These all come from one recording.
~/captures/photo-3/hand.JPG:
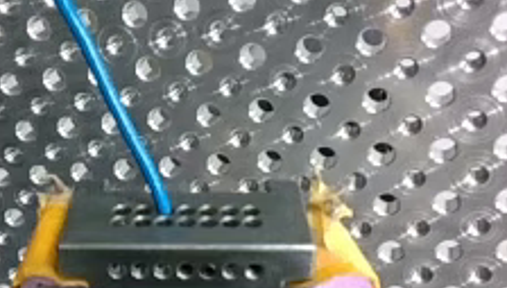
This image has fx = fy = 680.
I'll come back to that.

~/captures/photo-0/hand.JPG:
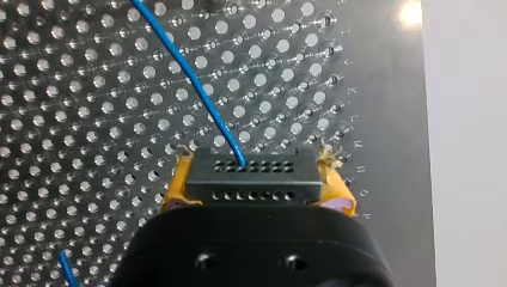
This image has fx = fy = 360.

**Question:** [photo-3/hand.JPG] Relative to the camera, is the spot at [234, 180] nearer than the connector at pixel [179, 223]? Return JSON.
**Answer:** {"estimate": false}

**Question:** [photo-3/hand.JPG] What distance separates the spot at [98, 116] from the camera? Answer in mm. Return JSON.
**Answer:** {"estimate_mm": 262}

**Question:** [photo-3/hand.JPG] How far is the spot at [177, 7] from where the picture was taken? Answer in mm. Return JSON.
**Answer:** {"estimate_mm": 238}

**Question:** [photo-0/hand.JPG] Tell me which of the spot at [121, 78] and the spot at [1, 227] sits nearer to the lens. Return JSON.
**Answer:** {"estimate": "spot at [121, 78]"}

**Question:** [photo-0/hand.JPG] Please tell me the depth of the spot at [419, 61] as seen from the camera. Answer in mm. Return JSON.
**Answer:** {"estimate_mm": 270}

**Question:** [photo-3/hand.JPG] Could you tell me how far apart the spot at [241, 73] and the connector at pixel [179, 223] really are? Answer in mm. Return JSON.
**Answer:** {"estimate_mm": 136}

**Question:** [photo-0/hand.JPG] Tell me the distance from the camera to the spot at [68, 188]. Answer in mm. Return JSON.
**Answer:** {"estimate_mm": 306}

